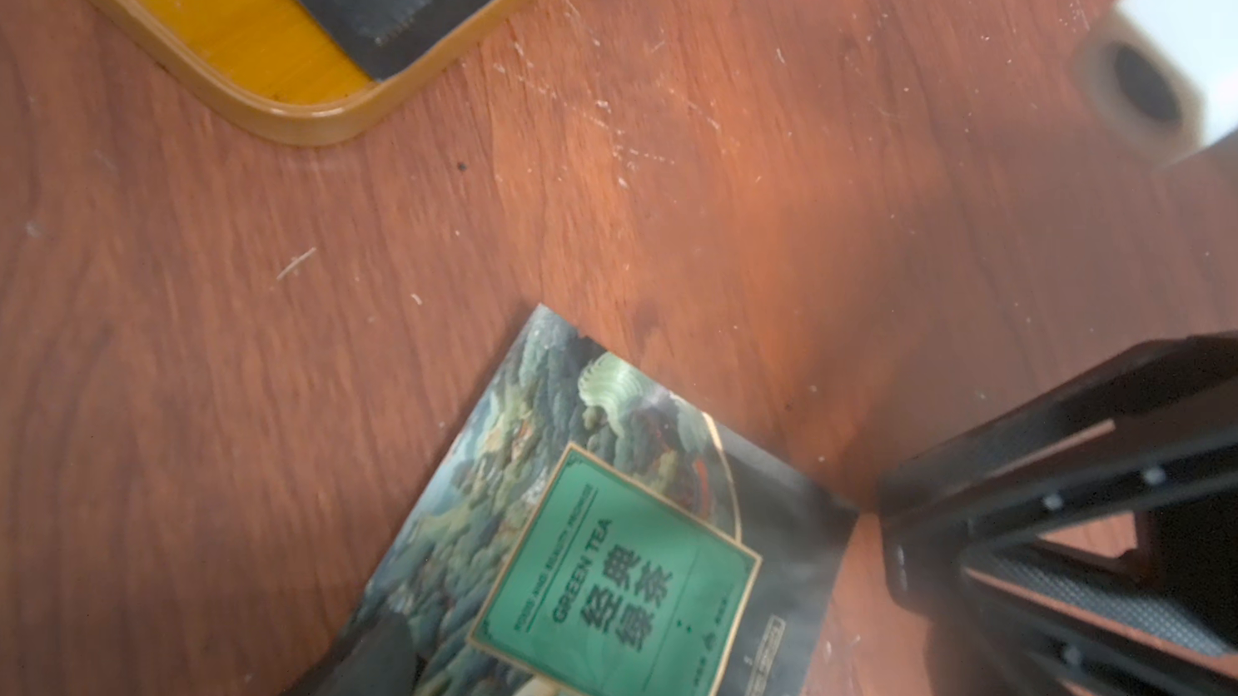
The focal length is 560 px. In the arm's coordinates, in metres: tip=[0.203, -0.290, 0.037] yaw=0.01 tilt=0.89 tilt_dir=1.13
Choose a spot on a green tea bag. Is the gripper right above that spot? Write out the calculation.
Green tea bag: pixel (614, 576)
Where the gripper would land: (615, 605)
Error right in the image ≈ -0.001 m
Error up in the image ≈ 0.005 m
Image right, in the arm's axes = (cos(yaw), sin(yaw)) = (cos(0.01), sin(0.01)) = (1.000, 0.010)
Image up, in the arm's axes = (-sin(yaw), cos(yaw)) = (-0.010, 1.000)
Move = error right × image right + error up × image up = -0.001 × (1.000, 0.010) + 0.005 × (-0.010, 1.000) = (-0.001, 0.005) m
Target = tip + move = (0.203, -0.290) + (-0.001, 0.005) = (0.202, -0.285) m
Distance to move = √((-0.001)² + 0.005²) = 0.005 m
Lined up (within 0.02 m)? 0.005 < 0.02, so yes
